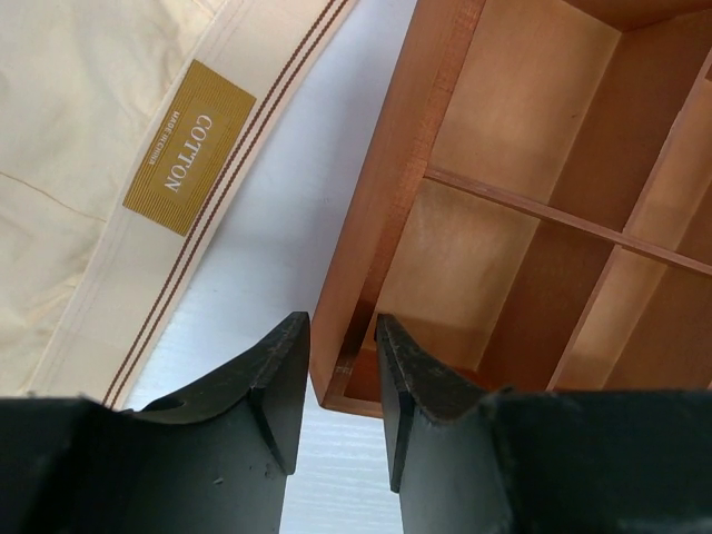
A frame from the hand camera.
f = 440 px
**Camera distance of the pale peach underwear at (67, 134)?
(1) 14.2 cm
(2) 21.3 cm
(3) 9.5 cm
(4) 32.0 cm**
(1)

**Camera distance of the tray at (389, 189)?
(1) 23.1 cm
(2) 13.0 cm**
(2)

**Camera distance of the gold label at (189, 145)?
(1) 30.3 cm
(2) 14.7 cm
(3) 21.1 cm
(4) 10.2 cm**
(2)

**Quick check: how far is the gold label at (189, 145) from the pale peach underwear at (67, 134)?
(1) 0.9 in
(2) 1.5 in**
(2)

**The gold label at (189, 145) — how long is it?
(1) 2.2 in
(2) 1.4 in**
(1)

